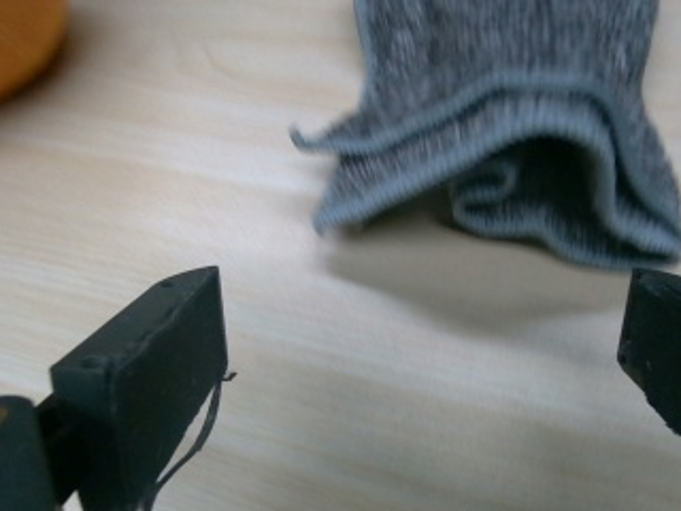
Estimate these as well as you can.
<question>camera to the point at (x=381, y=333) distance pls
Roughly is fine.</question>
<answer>approx. 129 millimetres</answer>
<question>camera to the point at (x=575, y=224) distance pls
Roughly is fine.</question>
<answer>approx. 126 millimetres</answer>
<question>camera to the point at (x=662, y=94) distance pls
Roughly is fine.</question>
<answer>approx. 164 millimetres</answer>
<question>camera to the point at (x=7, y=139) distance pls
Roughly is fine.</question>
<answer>approx. 189 millimetres</answer>
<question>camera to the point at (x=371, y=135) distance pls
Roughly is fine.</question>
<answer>approx. 130 millimetres</answer>
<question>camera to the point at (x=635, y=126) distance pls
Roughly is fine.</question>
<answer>approx. 124 millimetres</answer>
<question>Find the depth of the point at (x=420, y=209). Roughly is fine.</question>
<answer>approx. 149 millimetres</answer>
